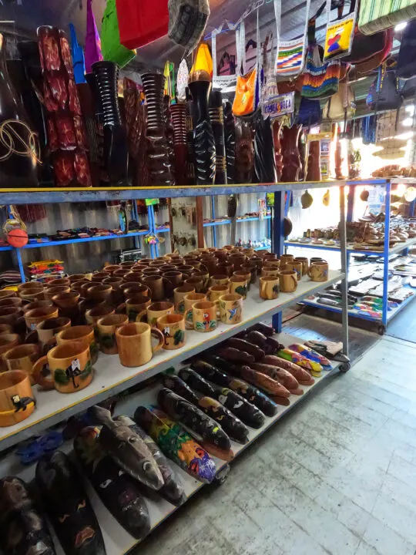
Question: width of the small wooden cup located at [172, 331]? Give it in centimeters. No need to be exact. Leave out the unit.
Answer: 6

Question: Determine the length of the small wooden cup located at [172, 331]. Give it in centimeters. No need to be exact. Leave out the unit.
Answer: 9

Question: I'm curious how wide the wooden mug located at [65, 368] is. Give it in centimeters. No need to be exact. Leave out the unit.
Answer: 12

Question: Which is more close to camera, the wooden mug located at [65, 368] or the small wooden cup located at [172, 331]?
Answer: wooden mug

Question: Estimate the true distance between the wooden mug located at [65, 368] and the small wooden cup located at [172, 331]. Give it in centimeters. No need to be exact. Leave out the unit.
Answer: 26

